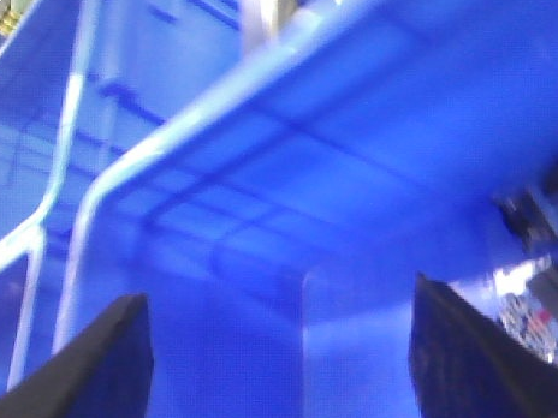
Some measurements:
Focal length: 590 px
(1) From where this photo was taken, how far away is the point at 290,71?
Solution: Roughly 21.1 cm.
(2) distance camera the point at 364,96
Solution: Roughly 22.4 cm.
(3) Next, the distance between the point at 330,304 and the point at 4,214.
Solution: Roughly 55.3 cm.
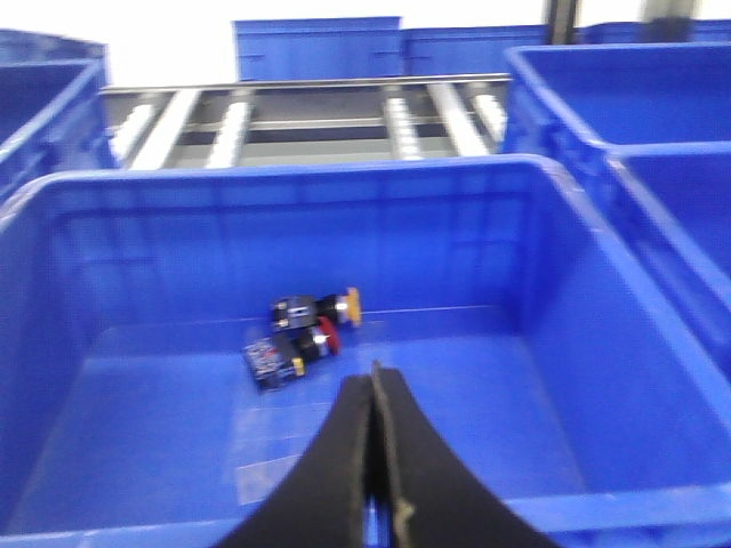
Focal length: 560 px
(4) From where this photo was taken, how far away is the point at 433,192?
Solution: Roughly 46.2 cm.
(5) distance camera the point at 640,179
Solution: Roughly 46.5 cm.
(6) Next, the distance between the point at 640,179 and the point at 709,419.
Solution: Roughly 25.3 cm.
